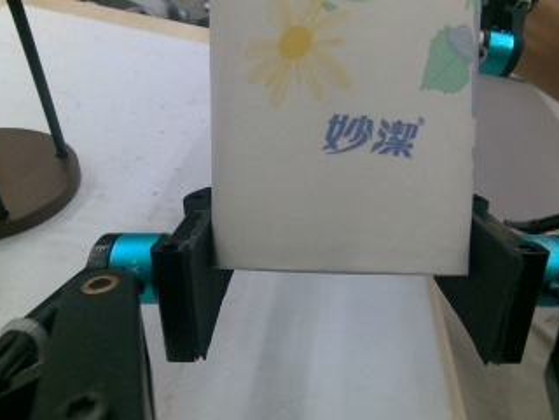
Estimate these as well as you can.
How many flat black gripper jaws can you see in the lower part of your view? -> I can see two flat black gripper jaws.
Tell which is farther away: the point at (227, 331) or the spot at (338, 132). Tell me briefly. -> The more distant is the point at (227, 331).
Estimate the distance that separates the point at (236, 139) and the point at (402, 121). Report lengths in millimetres. Tell me briefly. -> Straight line: 35 millimeters.
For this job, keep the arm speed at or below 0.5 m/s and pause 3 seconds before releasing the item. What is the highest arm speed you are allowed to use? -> 0.5 m/s
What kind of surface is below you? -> It is a white tabletop with a light wood-coloured edge.
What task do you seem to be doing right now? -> I seem to be gripping a white package with a floral print, perhaps to move it or hold it up.
